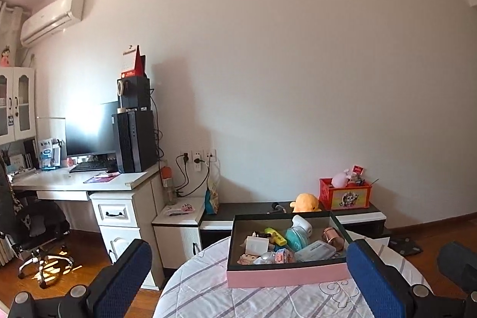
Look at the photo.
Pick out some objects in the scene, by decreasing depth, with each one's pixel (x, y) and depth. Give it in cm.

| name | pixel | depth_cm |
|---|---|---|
| black keyboard | [92, 165] | 147.0 |
| red toy box | [352, 196] | 144.5 |
| computer monitor | [89, 130] | 141.3 |
| orange plush toy | [304, 202] | 138.2 |
| black computer tower | [134, 133] | 124.3 |
| yellow bottle | [278, 239] | 56.4 |
| clear plastic container | [319, 250] | 49.6 |
| pink and black box | [335, 268] | 42.5 |

